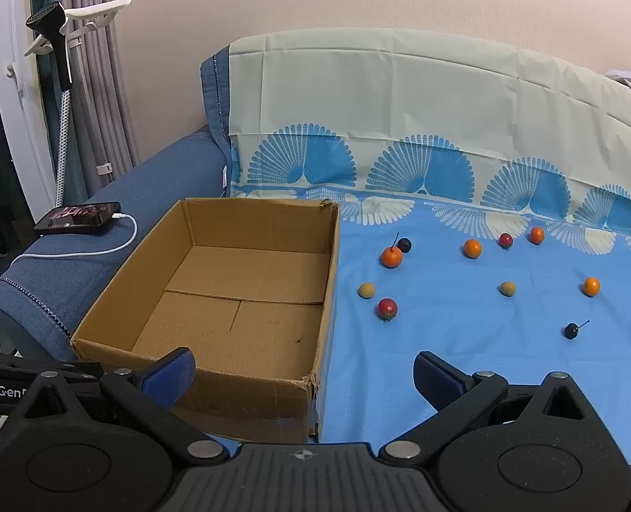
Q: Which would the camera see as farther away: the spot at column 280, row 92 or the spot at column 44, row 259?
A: the spot at column 280, row 92
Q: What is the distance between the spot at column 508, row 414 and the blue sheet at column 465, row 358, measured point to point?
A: 40.1 centimetres
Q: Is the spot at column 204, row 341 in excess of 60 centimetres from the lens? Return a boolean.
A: false
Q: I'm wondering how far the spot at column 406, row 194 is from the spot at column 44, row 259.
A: 76.8 centimetres
